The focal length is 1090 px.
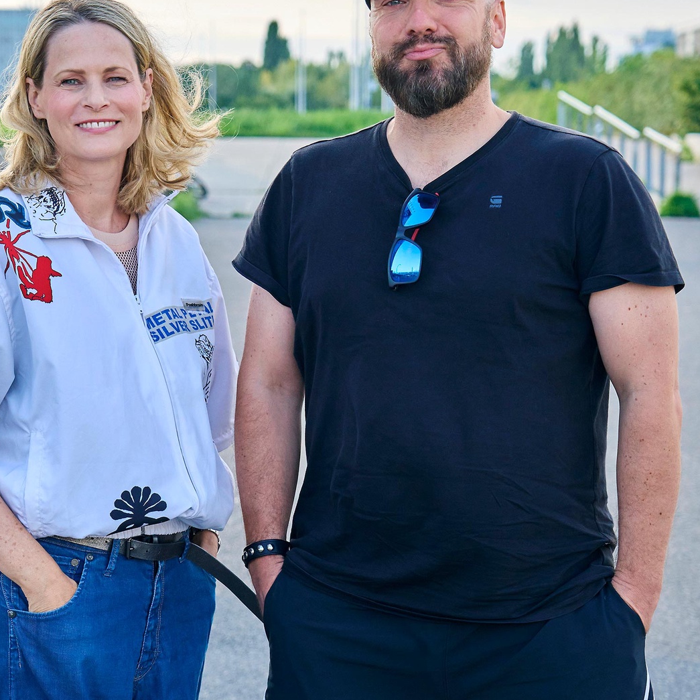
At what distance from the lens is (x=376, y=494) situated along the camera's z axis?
2031 millimetres

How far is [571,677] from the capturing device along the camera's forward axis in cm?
198

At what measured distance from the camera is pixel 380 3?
2.12 meters

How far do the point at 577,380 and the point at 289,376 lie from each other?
0.61 metres

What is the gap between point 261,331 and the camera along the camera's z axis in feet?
7.47

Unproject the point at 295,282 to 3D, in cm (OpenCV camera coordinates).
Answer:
(-11, -14, 218)

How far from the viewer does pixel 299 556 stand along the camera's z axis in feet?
7.12

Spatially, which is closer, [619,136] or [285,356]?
[285,356]

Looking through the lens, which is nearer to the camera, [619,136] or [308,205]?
[308,205]

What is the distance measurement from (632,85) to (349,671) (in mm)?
38200

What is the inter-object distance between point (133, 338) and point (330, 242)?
1.38ft

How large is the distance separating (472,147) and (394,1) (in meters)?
0.33

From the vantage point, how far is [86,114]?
6.97 ft

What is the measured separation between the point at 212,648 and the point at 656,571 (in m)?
2.04

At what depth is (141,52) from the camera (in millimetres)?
2230

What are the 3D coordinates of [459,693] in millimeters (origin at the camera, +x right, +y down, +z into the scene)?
(198, 624, 2015)

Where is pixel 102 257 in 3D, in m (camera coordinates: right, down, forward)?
(-0.48, -0.18, 2.09)

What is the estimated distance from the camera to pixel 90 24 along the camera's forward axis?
7.01 feet

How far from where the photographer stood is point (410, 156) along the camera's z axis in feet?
6.91

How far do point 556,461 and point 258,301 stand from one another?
2.30 feet
